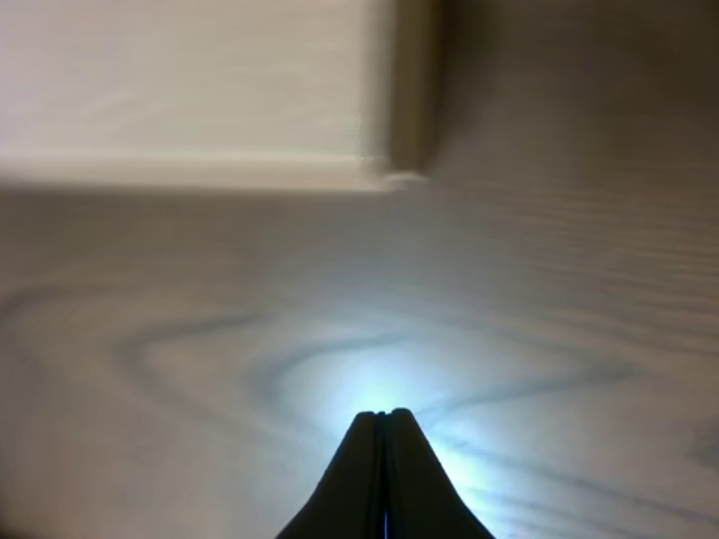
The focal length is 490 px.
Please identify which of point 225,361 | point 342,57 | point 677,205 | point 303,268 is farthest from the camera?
point 225,361

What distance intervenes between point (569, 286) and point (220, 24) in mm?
191

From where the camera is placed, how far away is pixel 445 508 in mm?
62

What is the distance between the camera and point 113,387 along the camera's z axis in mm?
325

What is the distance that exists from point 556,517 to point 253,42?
0.262 meters

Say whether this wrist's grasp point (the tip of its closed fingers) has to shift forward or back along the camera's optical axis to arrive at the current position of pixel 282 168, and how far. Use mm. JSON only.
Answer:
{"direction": "forward", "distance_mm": 75}

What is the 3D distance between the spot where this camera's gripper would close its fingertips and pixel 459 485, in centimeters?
19.4

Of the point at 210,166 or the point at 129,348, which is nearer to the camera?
the point at 210,166

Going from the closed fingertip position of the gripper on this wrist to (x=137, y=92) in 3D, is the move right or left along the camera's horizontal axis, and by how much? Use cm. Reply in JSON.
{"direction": "left", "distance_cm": 8.5}

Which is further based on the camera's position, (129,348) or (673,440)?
(129,348)

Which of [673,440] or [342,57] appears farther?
[673,440]

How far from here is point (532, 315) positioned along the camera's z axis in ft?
0.800

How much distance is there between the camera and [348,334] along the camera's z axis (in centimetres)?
27.4

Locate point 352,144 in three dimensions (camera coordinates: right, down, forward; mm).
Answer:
(-2, -40, 157)

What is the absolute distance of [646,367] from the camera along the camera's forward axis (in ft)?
0.753

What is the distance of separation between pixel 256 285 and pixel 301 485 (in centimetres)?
12.2

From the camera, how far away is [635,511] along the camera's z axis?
0.776 ft

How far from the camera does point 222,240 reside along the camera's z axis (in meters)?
0.293

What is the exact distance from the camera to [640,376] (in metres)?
0.231

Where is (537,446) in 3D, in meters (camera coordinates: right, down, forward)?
(0.093, 0.093, 0.248)

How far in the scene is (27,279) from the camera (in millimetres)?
339

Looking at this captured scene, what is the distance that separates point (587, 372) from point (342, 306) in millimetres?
133

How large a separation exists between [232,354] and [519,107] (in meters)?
0.212

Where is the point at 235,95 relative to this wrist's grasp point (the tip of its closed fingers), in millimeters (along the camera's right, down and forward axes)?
(-47, -94, 72)

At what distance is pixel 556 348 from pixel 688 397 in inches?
2.57

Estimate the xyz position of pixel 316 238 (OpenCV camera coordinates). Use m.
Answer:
(-0.023, -0.017, 0.275)

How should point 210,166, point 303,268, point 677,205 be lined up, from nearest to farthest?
1. point 210,166
2. point 677,205
3. point 303,268
